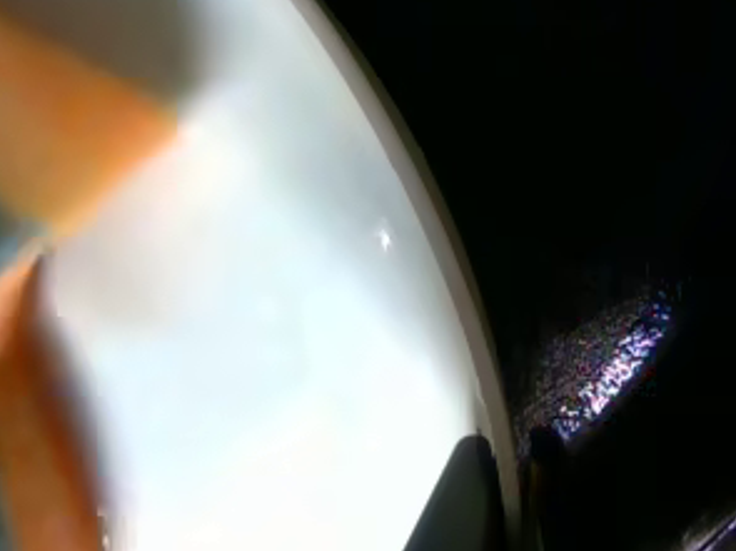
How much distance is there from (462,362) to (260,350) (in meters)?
0.029

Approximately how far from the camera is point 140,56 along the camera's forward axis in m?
0.102

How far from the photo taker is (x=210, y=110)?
102mm

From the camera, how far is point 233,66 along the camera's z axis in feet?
0.327

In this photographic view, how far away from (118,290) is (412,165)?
46 millimetres

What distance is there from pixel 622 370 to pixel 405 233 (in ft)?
0.109

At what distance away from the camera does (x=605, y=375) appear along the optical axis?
103 millimetres

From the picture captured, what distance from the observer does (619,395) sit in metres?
0.103

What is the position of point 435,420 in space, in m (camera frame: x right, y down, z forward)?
(0.009, 0.018, 0.103)

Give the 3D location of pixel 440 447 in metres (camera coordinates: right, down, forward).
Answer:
(0.010, 0.022, 0.104)

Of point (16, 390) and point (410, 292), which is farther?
point (16, 390)

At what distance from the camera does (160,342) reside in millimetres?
117

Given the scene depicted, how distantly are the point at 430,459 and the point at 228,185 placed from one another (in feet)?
0.142

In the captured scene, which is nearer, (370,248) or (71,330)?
(370,248)

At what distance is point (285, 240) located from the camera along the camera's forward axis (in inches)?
4.09

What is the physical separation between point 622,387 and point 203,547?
0.068 meters

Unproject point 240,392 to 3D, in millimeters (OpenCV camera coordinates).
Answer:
(-17, 16, 116)

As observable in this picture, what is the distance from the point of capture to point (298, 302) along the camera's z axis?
0.106 metres

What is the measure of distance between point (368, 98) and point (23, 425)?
0.067 m

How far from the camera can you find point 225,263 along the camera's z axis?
0.108m
